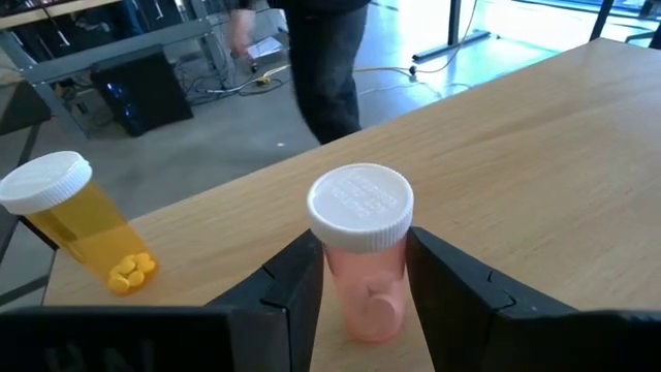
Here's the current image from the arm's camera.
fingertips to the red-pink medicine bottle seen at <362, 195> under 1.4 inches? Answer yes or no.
Yes
